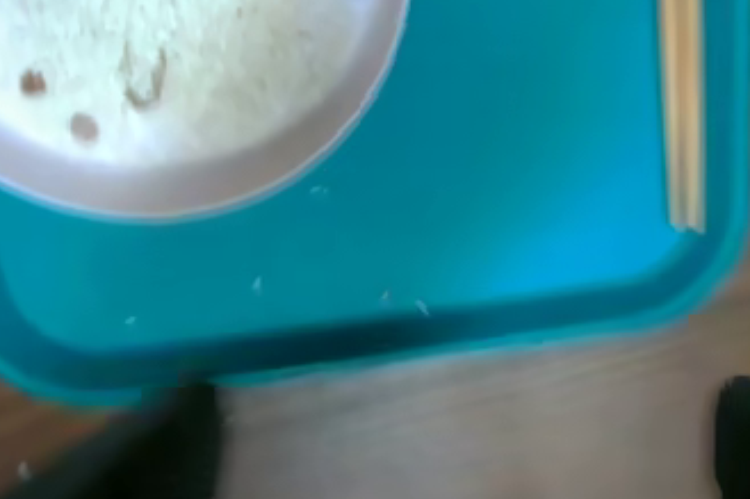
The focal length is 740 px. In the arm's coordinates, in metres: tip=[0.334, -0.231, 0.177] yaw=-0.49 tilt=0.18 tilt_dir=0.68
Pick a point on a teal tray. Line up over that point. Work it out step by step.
Teal tray: at (482, 210)
Going straight down, the gripper lands at: (434, 89)
Offset right in the image ≈ 0.018 m
Offset up in the image ≈ -0.048 m
Image right, in the arm's axes = (cos(yaw), sin(yaw)) = (cos(-0.49), sin(-0.49)) = (0.882, -0.471)
Image up, in the arm's axes = (-sin(yaw), cos(yaw)) = (0.471, 0.882)
Move = offset right * image right + offset up * image up = 0.018 * (0.882, -0.471) + (-0.048) * (0.471, 0.882) = (-0.007, -0.051) m
Target = tip + move = (0.334, -0.231) + (-0.007, -0.051) = (0.327, -0.282) m
Distance to move = sqrt((-0.007)^2 + (-0.051)^2) = 0.051 m
Lined up already (within 0.02 m)? 0.051 >= 0.02, so no
